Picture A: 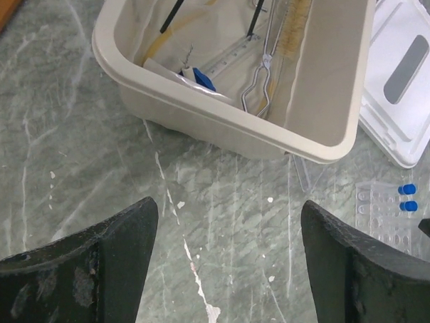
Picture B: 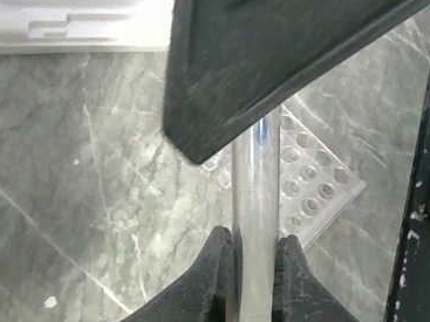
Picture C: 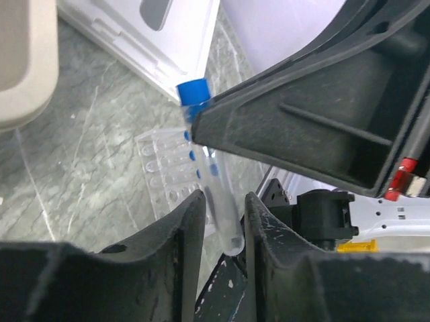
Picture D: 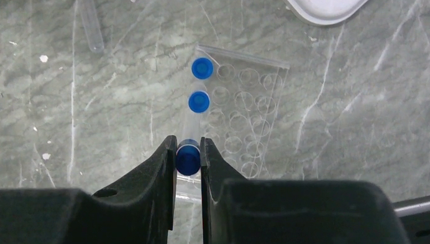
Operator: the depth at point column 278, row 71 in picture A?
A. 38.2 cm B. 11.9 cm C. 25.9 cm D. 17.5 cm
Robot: A. 38.2 cm
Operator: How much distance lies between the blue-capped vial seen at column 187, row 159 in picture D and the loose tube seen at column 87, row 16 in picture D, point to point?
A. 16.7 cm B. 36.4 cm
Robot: A. 16.7 cm
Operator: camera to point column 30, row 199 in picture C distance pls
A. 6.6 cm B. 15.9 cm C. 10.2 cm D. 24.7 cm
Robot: D. 24.7 cm
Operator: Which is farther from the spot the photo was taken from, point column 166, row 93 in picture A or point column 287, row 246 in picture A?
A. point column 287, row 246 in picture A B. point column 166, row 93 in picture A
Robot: A. point column 287, row 246 in picture A
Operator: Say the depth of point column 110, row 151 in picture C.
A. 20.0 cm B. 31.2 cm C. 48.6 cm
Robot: B. 31.2 cm
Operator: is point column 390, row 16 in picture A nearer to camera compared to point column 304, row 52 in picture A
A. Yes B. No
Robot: B. No
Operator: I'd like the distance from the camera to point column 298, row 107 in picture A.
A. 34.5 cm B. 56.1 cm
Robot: A. 34.5 cm
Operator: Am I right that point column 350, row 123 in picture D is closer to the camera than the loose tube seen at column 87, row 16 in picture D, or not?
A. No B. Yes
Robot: A. No
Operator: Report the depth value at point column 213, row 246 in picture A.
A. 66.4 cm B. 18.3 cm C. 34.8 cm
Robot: C. 34.8 cm
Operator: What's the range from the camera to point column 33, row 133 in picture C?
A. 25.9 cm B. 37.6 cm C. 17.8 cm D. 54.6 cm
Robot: A. 25.9 cm
